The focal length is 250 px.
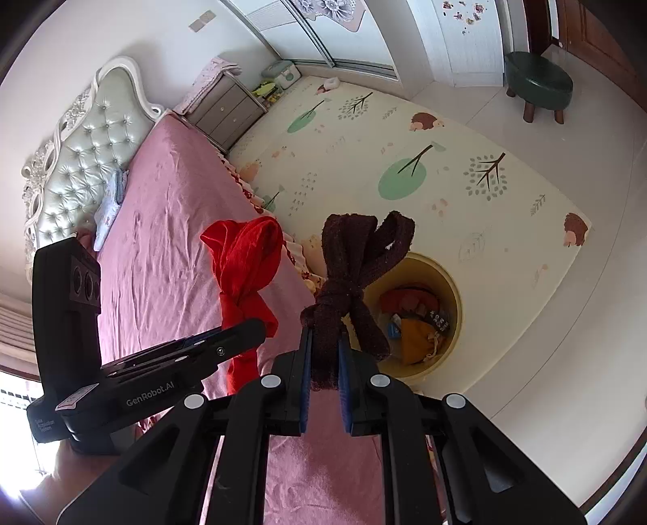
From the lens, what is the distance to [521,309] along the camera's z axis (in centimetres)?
55.9

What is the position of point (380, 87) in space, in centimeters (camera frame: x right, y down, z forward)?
(30.7, -96.5, 101.5)

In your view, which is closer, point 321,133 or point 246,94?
point 321,133

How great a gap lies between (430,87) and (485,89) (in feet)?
0.966

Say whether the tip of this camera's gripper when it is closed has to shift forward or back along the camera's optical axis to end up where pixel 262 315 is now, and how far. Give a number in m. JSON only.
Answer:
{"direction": "forward", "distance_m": 0.049}

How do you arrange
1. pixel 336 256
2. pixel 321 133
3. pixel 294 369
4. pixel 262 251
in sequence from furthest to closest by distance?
pixel 321 133 → pixel 262 251 → pixel 336 256 → pixel 294 369

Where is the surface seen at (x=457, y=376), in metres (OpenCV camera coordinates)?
(0.400, 0.312, 0.607)

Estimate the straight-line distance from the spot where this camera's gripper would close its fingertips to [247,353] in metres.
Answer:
0.072

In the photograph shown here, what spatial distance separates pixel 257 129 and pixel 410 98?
100.9cm

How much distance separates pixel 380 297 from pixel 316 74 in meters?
1.573

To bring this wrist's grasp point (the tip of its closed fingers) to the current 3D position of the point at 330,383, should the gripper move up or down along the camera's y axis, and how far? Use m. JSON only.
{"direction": "down", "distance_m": 0.021}

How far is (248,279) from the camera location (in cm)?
16.8

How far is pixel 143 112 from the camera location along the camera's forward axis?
3.619ft

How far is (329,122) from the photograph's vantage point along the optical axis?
112.8 centimetres

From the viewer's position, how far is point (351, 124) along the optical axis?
1053mm

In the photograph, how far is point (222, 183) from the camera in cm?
73.4

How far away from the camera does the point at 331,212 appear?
964 millimetres

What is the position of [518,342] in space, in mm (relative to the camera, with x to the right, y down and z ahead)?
(584, 212, 545)

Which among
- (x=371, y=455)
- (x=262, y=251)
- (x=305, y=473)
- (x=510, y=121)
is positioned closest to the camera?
(x=262, y=251)

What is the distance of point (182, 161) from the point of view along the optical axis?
693 millimetres

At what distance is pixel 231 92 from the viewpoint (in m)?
1.222

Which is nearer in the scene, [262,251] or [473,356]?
[262,251]

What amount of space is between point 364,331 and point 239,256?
9.7 cm

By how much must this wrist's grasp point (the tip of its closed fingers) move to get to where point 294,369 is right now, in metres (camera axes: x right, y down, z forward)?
(-0.012, 0.000, -0.042)

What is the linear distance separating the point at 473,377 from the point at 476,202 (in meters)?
0.566

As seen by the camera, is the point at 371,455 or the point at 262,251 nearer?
the point at 262,251

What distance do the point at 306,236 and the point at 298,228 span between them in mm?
62
